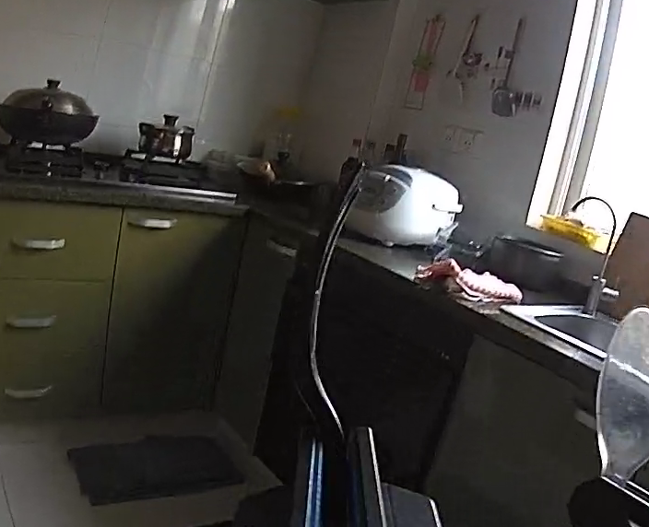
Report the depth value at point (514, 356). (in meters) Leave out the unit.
0.967
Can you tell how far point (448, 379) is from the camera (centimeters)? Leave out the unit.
107.6
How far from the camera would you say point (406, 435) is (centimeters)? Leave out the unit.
115.6
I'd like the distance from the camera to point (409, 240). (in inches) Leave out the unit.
59.1
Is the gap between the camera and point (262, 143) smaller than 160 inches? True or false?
true
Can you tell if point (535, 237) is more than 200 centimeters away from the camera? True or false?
false
